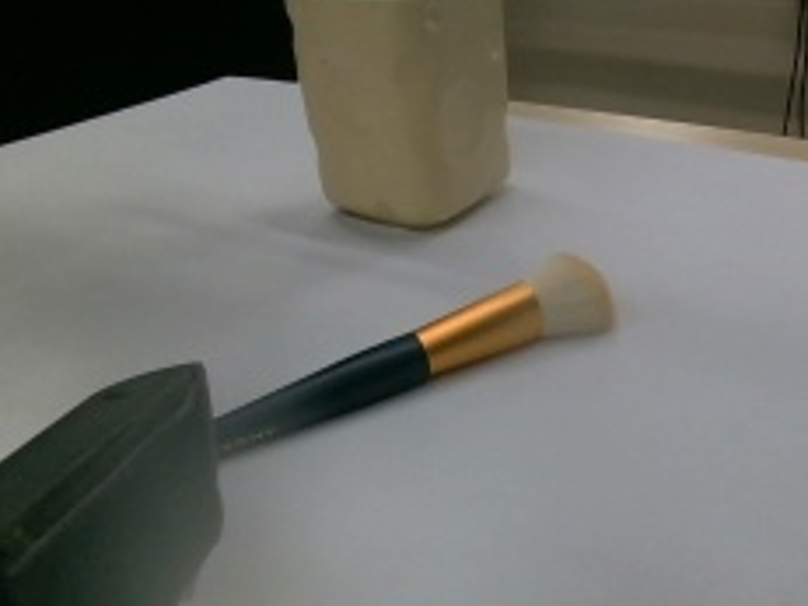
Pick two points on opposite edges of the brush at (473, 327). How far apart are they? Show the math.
Real size ≈ 12.7 cm
Edge pixels: (257, 399), (605, 284)
Size in the image = √((605 − 257)² + (399 − 284)²) = 367 px
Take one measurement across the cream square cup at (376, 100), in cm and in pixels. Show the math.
Real size ≈ 9.5 cm
Edge pixels: (306, 108), (504, 86)
Size in the image = √((504 − 306)² + (108 − 86)²) = 199 px
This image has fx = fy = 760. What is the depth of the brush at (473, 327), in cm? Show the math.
Distance from the camera = focal length × real size / size in the image = 760 × 12.7 / 367 = 26.3 cm
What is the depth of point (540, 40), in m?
1.664
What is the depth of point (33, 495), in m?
0.061
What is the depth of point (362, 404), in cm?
25.3
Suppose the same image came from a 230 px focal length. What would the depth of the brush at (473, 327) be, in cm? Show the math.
Distance from the camera = focal length × real size / size in the image = 230 × 12.7 / 367 = 8.0 cm
